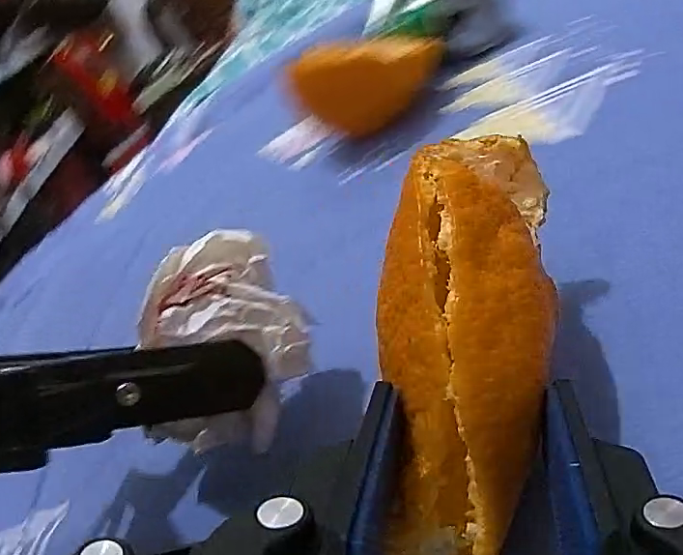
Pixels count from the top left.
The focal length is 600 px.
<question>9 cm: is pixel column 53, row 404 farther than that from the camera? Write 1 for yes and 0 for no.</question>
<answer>1</answer>
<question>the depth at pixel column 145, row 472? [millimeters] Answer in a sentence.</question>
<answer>The z-distance from the camera to pixel column 145, row 472 is 227 mm.</answer>
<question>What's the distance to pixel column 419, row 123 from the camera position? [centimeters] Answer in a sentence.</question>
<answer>Pixel column 419, row 123 has a depth from the camera of 32.2 cm.</answer>
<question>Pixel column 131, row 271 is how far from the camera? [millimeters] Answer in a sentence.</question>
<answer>The distance from the camera to pixel column 131, row 271 is 415 mm.</answer>
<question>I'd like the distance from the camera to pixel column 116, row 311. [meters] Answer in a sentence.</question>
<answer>Relative to the camera, pixel column 116, row 311 sits at a depth of 0.373 m.</answer>
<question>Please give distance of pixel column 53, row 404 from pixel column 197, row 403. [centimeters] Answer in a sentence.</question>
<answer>The distance from pixel column 53, row 404 to pixel column 197, row 403 is 4.2 cm.</answer>
